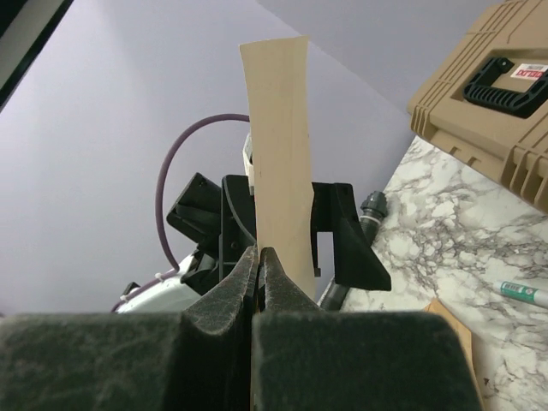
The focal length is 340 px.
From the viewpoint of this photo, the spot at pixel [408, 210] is 0.804 m away.
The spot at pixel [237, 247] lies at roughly 0.291 m from the camera.
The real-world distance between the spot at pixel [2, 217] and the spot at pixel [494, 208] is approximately 1.054 m.
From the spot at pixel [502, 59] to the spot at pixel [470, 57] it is 0.070 m.
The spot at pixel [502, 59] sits 0.426 m from the camera.
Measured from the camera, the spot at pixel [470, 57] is 0.489 m away.
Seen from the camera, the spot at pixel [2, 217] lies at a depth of 0.787 m.
